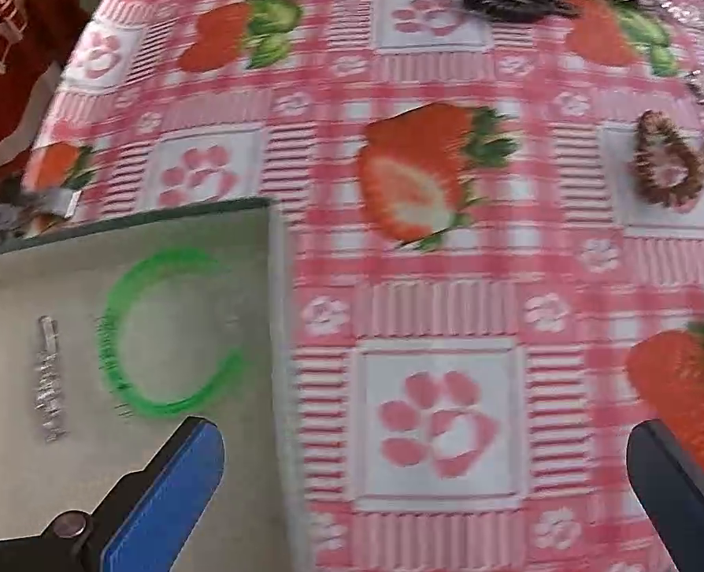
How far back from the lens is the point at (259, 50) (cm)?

about 28.3 centimetres

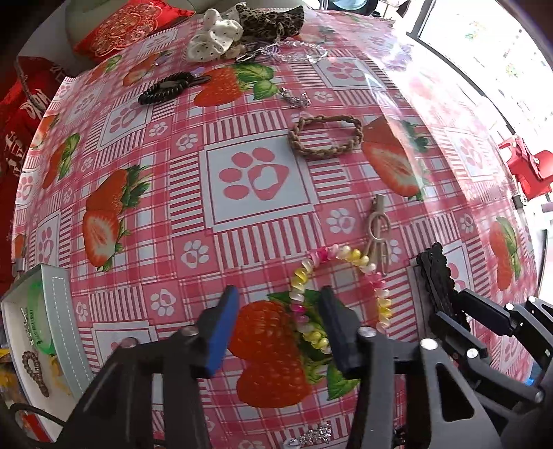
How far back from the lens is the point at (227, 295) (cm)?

about 10.2 centimetres

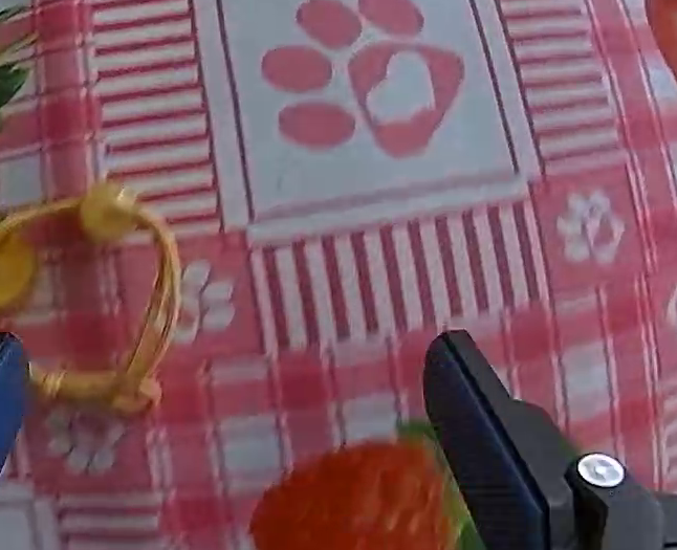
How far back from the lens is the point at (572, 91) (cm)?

about 15.4 centimetres

